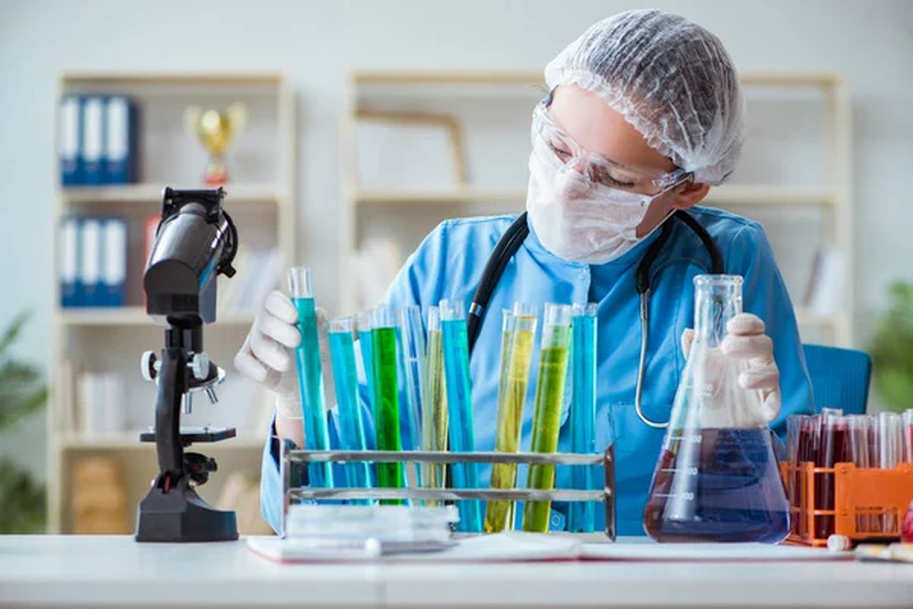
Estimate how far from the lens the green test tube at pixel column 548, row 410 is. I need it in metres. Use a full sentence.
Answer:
The green test tube at pixel column 548, row 410 lies at roughly 1.395 m from the camera.
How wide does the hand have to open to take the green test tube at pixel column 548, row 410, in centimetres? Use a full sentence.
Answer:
The green test tube at pixel column 548, row 410 has a width of 1.9 cm.
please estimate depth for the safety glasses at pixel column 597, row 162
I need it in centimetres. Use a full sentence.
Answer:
The z-distance from the camera to the safety glasses at pixel column 597, row 162 is 174.7 cm.
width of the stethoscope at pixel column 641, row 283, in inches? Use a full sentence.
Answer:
Width-wise, the stethoscope at pixel column 641, row 283 comes in at 10.0 in.
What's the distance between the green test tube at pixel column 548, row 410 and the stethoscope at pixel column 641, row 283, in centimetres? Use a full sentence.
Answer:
The 3D distance between the green test tube at pixel column 548, row 410 and the stethoscope at pixel column 641, row 283 comes to 47.1 cm.
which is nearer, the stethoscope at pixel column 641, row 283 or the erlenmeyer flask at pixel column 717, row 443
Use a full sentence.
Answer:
Between the stethoscope at pixel column 641, row 283 and the erlenmeyer flask at pixel column 717, row 443, the lens is nearest to the erlenmeyer flask.
